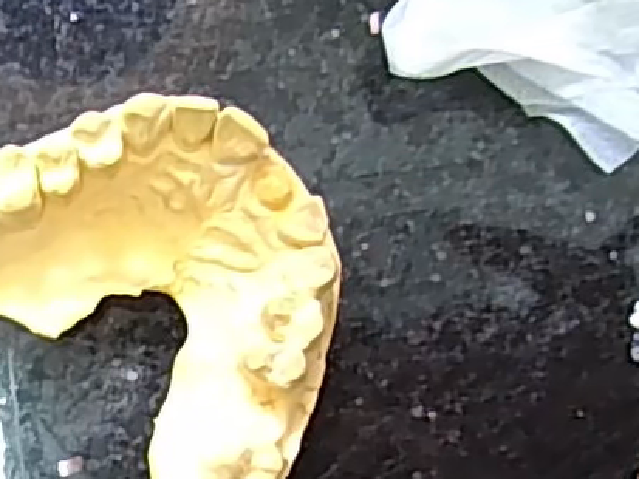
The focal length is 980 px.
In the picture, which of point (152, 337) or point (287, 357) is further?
point (152, 337)

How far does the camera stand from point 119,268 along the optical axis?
155 mm

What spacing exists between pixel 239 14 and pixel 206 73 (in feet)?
0.041

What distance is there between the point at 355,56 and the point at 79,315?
68 millimetres

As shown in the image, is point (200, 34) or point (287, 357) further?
point (200, 34)

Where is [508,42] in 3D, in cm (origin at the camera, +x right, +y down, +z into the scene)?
(3.0, -3.3, 17.3)

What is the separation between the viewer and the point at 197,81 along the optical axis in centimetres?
17.3

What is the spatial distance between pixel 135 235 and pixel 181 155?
16mm

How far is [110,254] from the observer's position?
0.511 feet

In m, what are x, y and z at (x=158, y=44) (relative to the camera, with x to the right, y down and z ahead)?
(-0.029, -0.035, 0.173)

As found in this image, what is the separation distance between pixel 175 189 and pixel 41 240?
0.075ft

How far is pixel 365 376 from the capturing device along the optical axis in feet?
0.559

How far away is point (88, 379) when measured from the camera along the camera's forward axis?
162mm

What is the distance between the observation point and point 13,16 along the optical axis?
16.9 centimetres

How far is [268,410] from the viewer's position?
14.9 cm

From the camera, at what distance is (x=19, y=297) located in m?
0.148

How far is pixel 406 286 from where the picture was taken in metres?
0.174

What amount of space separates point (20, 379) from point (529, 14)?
106 mm

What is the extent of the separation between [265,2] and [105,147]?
5.0 centimetres

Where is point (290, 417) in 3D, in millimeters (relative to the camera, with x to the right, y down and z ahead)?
(-5, 28, 151)
